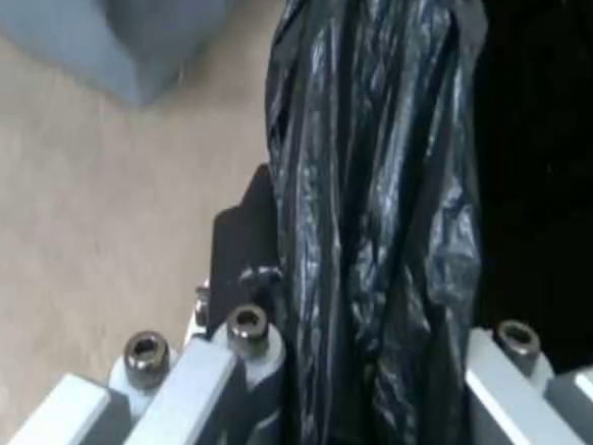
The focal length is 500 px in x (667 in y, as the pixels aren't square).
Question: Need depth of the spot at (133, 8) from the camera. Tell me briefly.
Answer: Roughly 54.3 cm from the viewpoint.

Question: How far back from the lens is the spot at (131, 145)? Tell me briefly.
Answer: 64.9 cm or so.

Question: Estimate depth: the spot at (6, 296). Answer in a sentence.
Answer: Its depth is about 51.8 cm.

